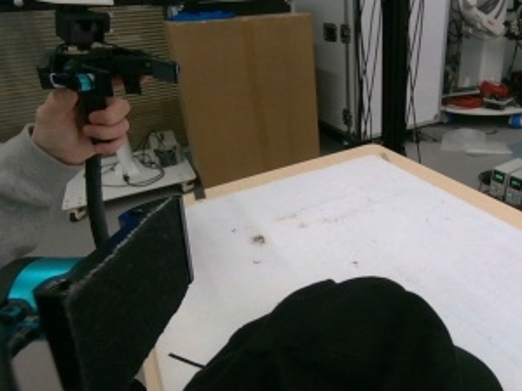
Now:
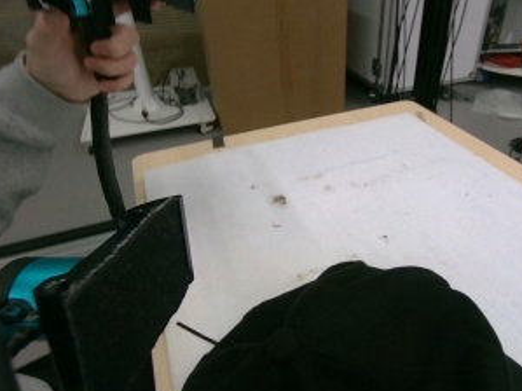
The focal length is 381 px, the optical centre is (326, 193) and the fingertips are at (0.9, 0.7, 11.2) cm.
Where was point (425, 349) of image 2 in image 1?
[383, 340]
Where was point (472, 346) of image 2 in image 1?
[425, 336]
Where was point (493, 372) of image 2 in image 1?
[440, 353]
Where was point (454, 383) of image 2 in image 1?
[410, 365]
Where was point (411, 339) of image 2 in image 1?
[371, 332]
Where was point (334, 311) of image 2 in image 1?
[304, 313]
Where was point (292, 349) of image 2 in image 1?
[270, 344]
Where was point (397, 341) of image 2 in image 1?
[359, 334]
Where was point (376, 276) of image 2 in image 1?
[339, 285]
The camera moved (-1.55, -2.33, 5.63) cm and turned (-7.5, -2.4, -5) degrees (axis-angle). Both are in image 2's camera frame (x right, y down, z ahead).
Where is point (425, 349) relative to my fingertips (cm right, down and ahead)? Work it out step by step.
In image 1: (383, 340)
Lens distortion: small
With the camera's turn undone = (383, 340) rotated by (7.5, 2.4, 5) degrees = (386, 291)
Disparity in y = 291 − 349 = -58 px
Pixels from centre = 291 − 193 = 98 px
Depth = (focal length × move down − pixels from centre × move ahead) ÷ disparity = (381 × (-2.33) − 98 × 5.63) ÷ (-58) = (-887.73 − 551.74) ÷ (-58) = -1439.47 ÷ (-58) = 24.8 cm
Right of the camera ≈ 6.5 cm
Down from the camera ≈ 10.3 cm
Offset = (right, down, depth) − fingertips = (6.5, 10.3, 24.8) − (0.9, 0.7, 11.2) = (5.6, 9.6, 13.6) cm
Is that point where the fingertips would close? no
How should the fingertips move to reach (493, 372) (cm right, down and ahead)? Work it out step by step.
In image 1: (440, 353)
Lens distortion: small
With the camera's turn undone = (440, 353) rotated by (7.5, 2.4, 5) degrees = (440, 308)
Disparity in y = 308 − 372 = -64 px
Pixels from centre = 308 − 193 = 115 px
Depth = (focal length × move down − pixels from centre × move ahead) ÷ disparity = (381 × (-2.33) − 115 × 5.63) ÷ (-64) = (-887.73 − 647.45) ÷ (-64) = -1535.18 ÷ (-64) = 24.0 cm
Right of the camera ≈ 10.6 cm
Down from the camera ≈ 11.5 cm
Offset = (right, down, depth) − fingertips = (10.6, 11.5, 24.0) − (0.9, 0.7, 11.2) = (9.7, 10.8, 12.8) cm
Is that point where the fingertips would close? no
